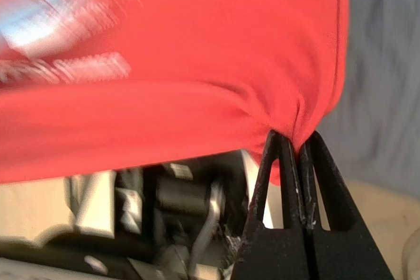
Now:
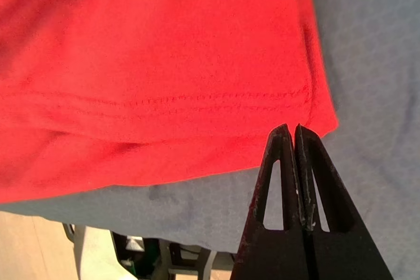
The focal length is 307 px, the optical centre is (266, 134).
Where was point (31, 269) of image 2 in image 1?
hidden
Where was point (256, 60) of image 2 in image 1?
out of view
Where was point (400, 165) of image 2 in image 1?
[376, 27]
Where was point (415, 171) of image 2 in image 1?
[387, 33]
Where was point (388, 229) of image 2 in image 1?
[366, 95]
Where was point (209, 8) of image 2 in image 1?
out of view
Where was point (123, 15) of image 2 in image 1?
out of view
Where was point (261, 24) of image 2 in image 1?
out of view
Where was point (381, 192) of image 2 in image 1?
[361, 53]
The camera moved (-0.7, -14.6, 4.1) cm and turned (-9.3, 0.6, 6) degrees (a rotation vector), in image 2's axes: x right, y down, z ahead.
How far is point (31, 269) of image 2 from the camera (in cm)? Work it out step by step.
In image 1: hidden, so can't triangulate
Depth ≈ 125.2 cm
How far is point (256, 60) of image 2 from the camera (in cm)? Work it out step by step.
In image 1: out of view, so can't triangulate
Depth ≈ 14.0 cm
